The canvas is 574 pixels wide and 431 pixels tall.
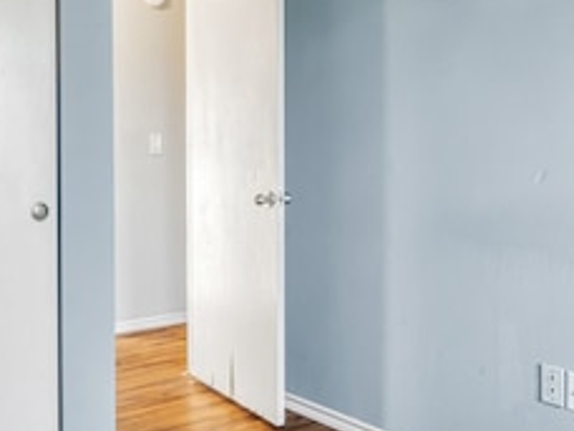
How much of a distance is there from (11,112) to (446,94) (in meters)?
1.47

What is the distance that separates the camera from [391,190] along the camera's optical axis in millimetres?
2718

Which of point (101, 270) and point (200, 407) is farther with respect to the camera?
point (200, 407)

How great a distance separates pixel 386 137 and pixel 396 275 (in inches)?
20.4

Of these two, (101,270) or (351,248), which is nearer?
(101,270)

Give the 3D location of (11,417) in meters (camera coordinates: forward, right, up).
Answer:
(2.19, -0.87, -0.63)

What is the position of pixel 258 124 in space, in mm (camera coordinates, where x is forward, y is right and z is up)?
(2829, -128, 370)

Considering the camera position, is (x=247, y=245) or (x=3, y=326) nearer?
(x=3, y=326)

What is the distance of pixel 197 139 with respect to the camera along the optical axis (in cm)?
324

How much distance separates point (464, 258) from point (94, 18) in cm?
148

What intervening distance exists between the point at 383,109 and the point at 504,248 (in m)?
0.69

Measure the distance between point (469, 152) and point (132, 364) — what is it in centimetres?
212

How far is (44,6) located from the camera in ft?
7.11

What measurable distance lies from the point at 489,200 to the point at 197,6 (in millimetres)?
1602

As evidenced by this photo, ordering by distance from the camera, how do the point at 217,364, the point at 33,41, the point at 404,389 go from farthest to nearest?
the point at 217,364 > the point at 404,389 > the point at 33,41

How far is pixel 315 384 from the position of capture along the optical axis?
10.2 feet

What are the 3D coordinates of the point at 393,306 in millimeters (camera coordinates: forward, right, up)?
(2744, 382, -328)

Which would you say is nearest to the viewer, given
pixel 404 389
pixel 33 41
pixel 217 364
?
pixel 33 41

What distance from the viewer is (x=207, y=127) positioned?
3.15 meters

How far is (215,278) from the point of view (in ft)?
10.4

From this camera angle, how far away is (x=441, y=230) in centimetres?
256

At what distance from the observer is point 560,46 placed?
7.20 feet

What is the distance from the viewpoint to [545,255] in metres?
2.28
